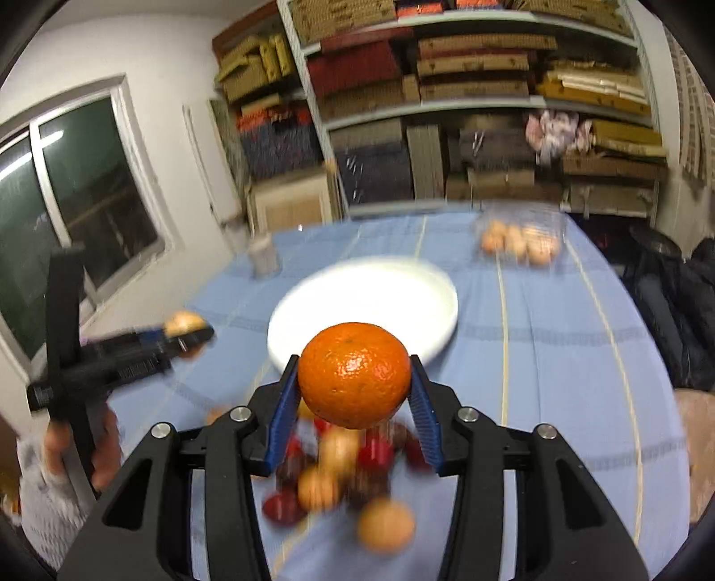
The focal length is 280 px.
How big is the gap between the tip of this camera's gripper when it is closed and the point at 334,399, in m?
0.036

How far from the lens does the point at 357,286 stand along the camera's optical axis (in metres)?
0.457

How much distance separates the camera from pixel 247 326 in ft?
1.497

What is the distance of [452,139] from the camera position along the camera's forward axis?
1.187 meters

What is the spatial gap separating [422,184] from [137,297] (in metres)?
1.602

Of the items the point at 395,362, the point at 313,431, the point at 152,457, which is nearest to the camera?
the point at 152,457

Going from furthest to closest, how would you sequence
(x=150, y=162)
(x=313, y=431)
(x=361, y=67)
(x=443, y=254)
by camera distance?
(x=150, y=162) > (x=361, y=67) > (x=443, y=254) > (x=313, y=431)

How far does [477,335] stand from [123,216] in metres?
1.646

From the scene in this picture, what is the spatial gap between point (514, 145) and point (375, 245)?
1.026 meters

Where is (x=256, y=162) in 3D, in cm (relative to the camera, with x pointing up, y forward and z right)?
(87.5, 159.4, -64.4)

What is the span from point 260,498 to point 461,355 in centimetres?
27.2

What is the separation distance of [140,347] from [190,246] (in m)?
1.488

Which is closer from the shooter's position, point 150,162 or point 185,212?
point 150,162

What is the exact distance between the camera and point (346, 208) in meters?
1.533

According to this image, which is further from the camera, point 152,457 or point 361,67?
point 361,67

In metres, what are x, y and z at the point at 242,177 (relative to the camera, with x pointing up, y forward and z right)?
(0.782, 1.612, -0.738)

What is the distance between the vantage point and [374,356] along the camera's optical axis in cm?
10.0

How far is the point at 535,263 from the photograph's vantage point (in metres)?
0.393

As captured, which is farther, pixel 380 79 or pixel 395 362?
pixel 380 79

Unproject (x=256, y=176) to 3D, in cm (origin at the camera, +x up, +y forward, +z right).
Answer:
(79.6, 165.2, -65.5)

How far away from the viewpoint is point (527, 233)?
16.29 inches

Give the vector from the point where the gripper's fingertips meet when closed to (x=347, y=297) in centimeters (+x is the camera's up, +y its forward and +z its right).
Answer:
(3.1, 31.4, -1.0)

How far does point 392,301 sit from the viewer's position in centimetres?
41.0

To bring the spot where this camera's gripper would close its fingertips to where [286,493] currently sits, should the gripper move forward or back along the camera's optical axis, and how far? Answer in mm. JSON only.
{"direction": "forward", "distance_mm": 54}

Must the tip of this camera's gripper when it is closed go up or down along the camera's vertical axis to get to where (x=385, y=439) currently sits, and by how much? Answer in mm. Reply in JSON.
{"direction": "down", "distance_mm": 85}

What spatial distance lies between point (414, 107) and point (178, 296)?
1577 mm

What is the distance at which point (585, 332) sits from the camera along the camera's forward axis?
0.254m
